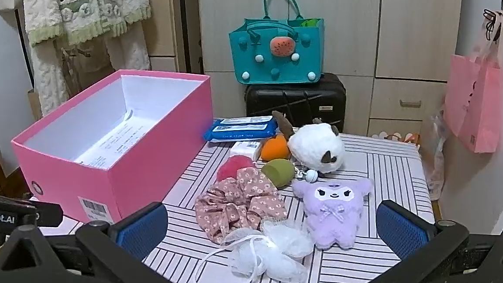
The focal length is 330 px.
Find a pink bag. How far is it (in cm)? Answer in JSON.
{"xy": [473, 97], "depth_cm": 86.3}
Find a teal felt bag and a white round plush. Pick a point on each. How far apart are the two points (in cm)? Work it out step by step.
Teal felt bag: at (271, 52), depth ≈ 103.9 cm
White round plush: at (313, 140), depth ≈ 44.6 cm
Difference in the image plane ≈ 27.6 cm
Depth difference = 103.9 − 44.6 = 59.3 cm
Straight-line distance = √(difference in the image plane² + depth difference²) = √(27.6² + 59.3²) = 65.4 cm
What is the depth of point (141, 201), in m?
0.37
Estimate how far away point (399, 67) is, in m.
1.21
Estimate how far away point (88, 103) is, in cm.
49.6
